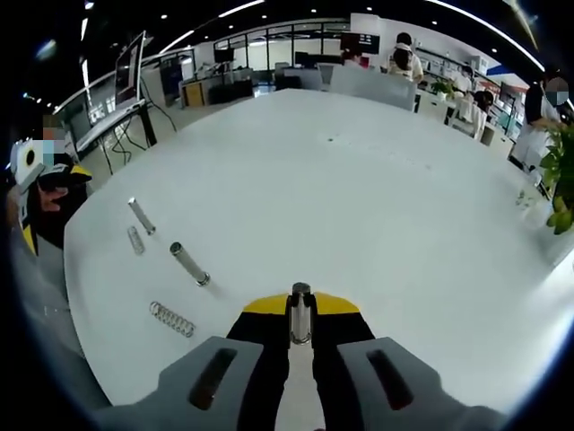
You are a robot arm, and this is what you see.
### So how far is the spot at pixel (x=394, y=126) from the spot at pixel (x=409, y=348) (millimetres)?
585

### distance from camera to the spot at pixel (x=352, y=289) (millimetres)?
162

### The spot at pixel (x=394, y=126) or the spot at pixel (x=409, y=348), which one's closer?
spot at pixel (x=409, y=348)

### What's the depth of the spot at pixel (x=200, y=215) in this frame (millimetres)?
236

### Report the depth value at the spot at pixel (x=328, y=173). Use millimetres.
295

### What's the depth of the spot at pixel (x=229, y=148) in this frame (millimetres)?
374

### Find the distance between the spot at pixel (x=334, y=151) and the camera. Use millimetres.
350

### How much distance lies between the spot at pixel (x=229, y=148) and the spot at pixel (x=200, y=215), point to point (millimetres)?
197

